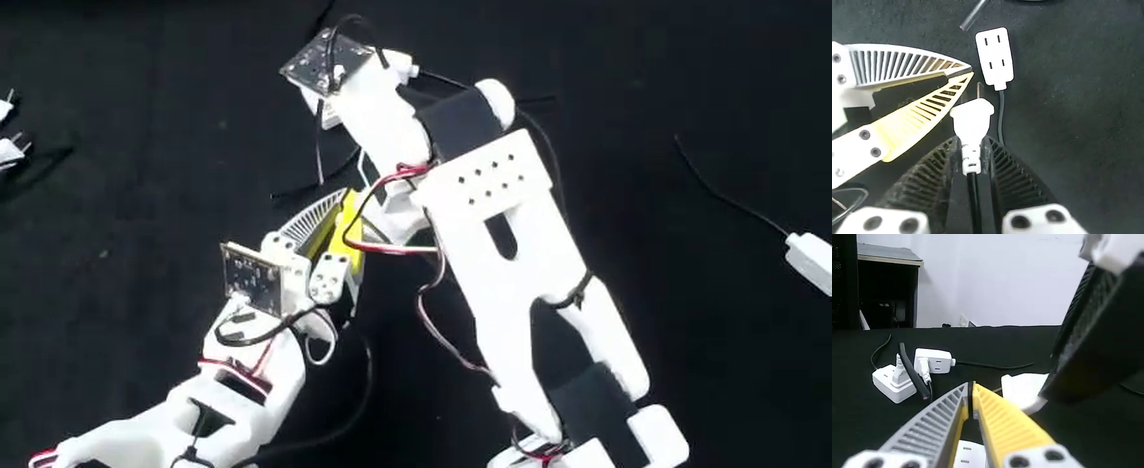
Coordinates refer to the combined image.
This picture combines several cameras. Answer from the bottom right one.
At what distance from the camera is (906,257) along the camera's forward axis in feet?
5.663

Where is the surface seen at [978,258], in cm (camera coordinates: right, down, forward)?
(-2.8, -61.3, 150.4)

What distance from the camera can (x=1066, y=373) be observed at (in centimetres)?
8.5

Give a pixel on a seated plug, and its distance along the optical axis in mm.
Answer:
(897, 366), 232 mm

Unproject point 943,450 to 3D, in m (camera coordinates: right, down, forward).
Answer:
(-0.015, 0.038, 0.084)

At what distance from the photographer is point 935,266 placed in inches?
72.69

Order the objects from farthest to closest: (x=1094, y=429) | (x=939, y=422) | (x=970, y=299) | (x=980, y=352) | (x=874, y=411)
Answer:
(x=970, y=299), (x=980, y=352), (x=1094, y=429), (x=874, y=411), (x=939, y=422)

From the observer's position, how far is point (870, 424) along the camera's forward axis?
8.44 inches

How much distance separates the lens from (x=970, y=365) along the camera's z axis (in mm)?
336

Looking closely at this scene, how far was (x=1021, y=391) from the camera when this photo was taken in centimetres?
12.3

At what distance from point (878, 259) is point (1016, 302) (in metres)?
1.161

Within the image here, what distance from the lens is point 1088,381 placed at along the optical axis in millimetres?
81

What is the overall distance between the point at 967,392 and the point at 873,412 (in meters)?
0.151

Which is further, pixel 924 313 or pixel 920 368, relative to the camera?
pixel 924 313

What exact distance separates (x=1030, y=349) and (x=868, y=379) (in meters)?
0.278

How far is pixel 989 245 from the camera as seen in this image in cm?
135.8

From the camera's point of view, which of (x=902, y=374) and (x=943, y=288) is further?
(x=943, y=288)

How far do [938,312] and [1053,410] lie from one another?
184.4 centimetres

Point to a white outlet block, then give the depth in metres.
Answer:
[889, 380], 0.246 metres
